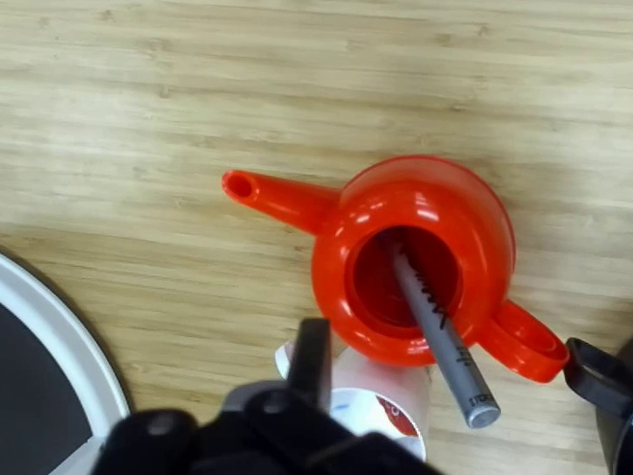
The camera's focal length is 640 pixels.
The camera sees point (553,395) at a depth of 376 mm.
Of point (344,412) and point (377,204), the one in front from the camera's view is point (377,204).
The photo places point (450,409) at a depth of 397 mm.
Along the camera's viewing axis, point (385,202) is 296 mm out.
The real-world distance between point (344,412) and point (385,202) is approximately 129 mm.
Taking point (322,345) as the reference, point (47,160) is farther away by 293 mm.
